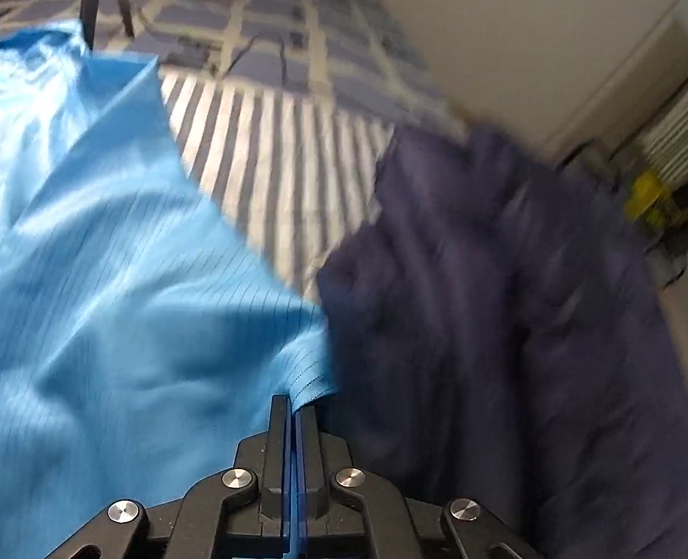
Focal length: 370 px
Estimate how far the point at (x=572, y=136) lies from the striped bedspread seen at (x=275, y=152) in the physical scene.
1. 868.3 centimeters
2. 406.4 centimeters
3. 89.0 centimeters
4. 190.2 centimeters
4
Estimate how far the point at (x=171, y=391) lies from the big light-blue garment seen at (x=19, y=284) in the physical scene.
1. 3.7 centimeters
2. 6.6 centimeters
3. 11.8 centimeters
3
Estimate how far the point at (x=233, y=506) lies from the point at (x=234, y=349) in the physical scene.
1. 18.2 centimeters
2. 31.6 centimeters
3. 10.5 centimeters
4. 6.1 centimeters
3
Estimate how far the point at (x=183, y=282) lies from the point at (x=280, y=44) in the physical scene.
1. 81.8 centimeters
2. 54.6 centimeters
2
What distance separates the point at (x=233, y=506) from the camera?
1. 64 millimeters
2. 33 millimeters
1
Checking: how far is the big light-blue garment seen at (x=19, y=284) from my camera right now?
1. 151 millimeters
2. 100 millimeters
1
